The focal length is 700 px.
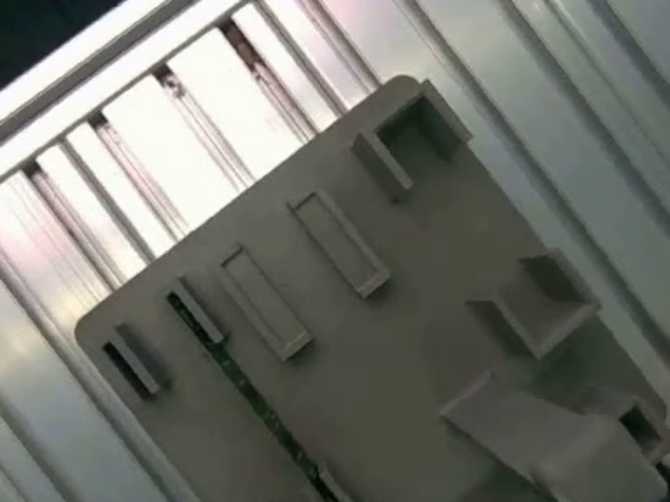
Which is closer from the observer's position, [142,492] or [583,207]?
[142,492]

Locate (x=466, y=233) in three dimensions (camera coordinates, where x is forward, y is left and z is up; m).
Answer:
(0.340, -0.063, 0.008)

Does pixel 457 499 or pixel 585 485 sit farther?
pixel 457 499

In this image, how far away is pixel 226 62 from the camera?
342mm

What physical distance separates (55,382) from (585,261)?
26.8cm

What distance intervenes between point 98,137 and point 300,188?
0.341 ft

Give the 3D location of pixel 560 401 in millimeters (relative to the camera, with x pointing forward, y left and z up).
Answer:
(340, -109, -73)

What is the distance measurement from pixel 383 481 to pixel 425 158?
15.7cm

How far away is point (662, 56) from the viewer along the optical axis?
1.179ft

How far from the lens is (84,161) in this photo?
335 mm

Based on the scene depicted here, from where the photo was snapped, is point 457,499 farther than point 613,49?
No

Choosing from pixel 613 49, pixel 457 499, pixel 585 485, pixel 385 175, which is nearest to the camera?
pixel 585 485

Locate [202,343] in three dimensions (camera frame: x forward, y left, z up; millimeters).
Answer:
(310, 60, -42)

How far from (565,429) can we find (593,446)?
0.017 metres

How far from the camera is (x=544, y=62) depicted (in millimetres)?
356

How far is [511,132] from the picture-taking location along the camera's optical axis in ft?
1.157

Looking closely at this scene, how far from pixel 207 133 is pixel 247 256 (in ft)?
0.220

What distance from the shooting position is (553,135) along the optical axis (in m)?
0.353

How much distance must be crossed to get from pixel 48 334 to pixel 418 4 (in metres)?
0.246

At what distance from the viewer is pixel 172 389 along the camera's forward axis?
32.6 cm

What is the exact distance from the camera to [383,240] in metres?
0.336

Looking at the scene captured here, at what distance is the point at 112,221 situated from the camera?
0.335m

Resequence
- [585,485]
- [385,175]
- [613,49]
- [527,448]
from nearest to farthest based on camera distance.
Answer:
[585,485]
[527,448]
[385,175]
[613,49]
